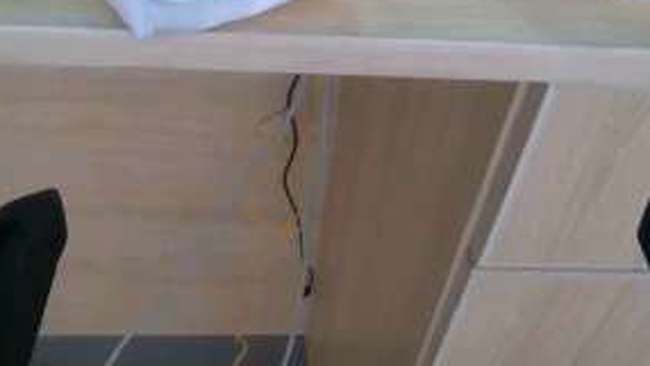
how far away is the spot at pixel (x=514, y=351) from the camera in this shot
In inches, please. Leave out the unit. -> 19.2
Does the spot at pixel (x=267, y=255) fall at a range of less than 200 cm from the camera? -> yes
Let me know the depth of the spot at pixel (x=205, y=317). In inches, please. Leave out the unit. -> 49.8
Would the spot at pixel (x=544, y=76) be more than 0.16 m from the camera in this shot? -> yes
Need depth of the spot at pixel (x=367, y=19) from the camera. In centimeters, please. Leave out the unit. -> 32.5
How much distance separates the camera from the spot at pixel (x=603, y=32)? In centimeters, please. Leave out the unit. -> 34.0
